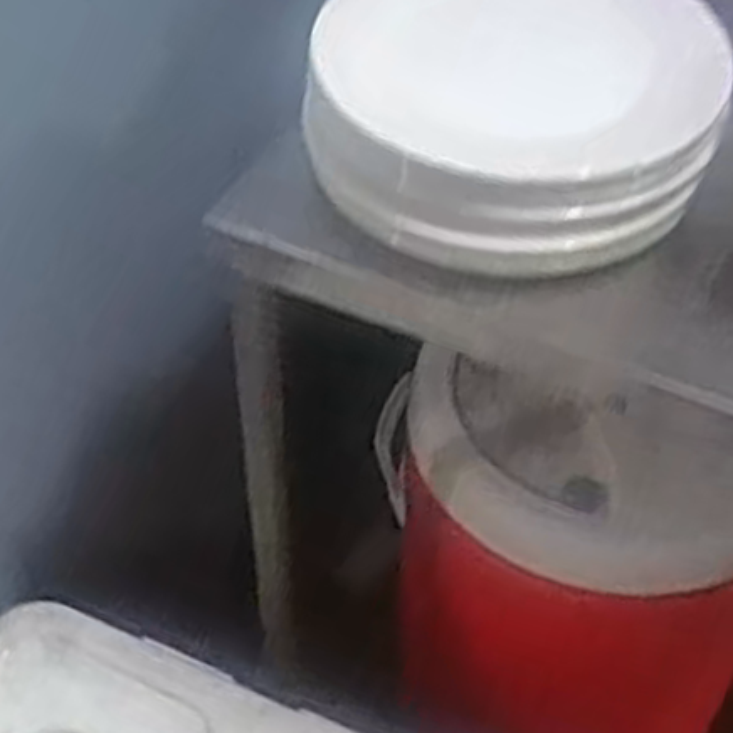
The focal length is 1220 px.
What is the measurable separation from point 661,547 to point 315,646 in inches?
20.75

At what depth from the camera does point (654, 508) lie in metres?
0.817

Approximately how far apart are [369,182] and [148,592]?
59.6 cm

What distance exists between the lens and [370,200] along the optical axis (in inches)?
22.66

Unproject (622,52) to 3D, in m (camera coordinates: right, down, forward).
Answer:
(0.123, -0.151, 0.591)

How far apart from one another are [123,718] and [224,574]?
0.271 metres

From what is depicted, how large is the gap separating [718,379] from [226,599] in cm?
67.3

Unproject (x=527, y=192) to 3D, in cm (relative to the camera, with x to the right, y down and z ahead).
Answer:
(7.0, -7.6, 53.3)

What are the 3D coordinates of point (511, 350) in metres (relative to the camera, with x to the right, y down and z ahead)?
(0.071, -0.008, 0.597)

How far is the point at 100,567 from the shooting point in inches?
40.70

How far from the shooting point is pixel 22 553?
3.214 feet

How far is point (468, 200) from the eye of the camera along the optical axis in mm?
542

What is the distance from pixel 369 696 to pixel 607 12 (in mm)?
843

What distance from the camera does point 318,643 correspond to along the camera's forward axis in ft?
4.098

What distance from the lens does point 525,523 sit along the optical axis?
2.703 feet

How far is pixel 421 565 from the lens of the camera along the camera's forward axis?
3.271ft

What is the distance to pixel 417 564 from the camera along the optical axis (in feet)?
3.286
